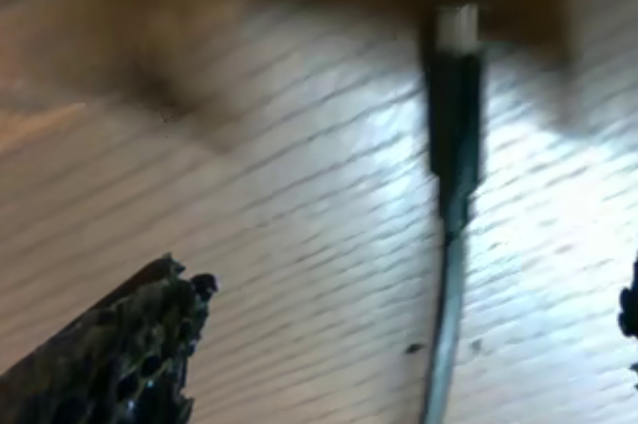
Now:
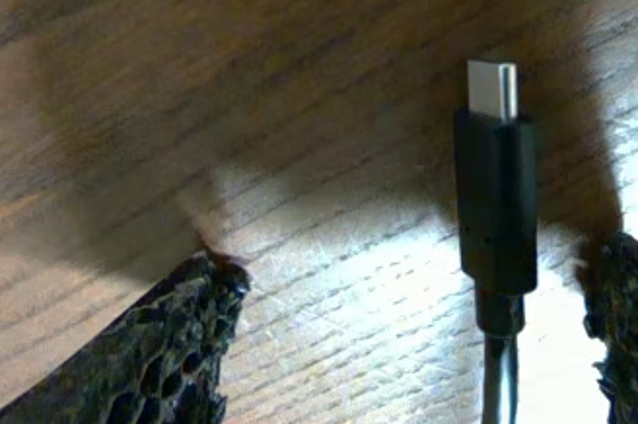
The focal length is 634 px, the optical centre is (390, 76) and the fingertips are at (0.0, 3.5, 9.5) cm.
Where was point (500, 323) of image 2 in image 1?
[453, 210]
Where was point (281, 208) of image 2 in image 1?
[283, 124]
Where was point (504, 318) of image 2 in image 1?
[457, 204]
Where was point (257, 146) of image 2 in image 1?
[269, 70]
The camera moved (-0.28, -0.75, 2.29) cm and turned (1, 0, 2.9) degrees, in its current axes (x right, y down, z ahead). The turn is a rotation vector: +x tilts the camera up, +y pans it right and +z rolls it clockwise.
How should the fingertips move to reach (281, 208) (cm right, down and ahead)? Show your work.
Same point in image 1: (283, 124)
Lens distortion: small
Corrected for the turn = (283, 124) rotated by (-1, 0, -2.9) degrees = (286, 141)
Disparity in y = 141 - 208 = -67 px
Pixels from centre = 141 - 76 = 65 px
Depth = (focal length * move down - pixels from centre * move ahead) / disparity = (634 * (-0.75) - 65 * 2.29) / (-67) = (-475.5 - 148.85) / (-67) = -624.35 / (-67) = 9.3 cm
Right of the camera = (x - centre x) * depth / focal length = (281 - 390) * 9.3 / 634 = -1.6 cm
Down from the camera = (y - centre y) * depth / focal length = (208 - 76) * 9.3 / 634 = 1.9 cm
Offset = (right, down, depth) - fingertips = (-1.6, 1.9, 9.3) - (0.0, 3.5, 9.5) = (-1.6, -1.6, -0.2) cm
If I closed now, would that point be between the fingertips? maybe
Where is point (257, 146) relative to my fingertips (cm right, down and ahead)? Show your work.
Same point in image 1: (269, 70)
Lens distortion: small
Corrected for the turn = (269, 70) rotated by (-1, 0, -2.9) degrees = (269, 87)
Disparity in y = 87 - 146 = -59 px
Pixels from centre = 87 - 76 = 11 px
Depth = (focal length * move down - pixels from centre * move ahead) / disparity = (634 * (-0.75) - 11 * 2.29) / (-59) = (-475.5 - 25.19) / (-59) = -500.69 / (-59) = 8.5 cm
Right of the camera = (x - centre x) * depth / focal length = (257 - 390) * 8.5 / 634 = -1.8 cm
Down from the camera = (y - centre y) * depth / focal length = (146 - 76) * 8.5 / 634 = 0.9 cm
Offset = (right, down, depth) - fingertips = (-1.8, 0.9, 8.5) - (0.0, 3.5, 9.5) = (-1.8, -2.6, -1.0) cm
If I closed now, would that point be between the fingertips? no
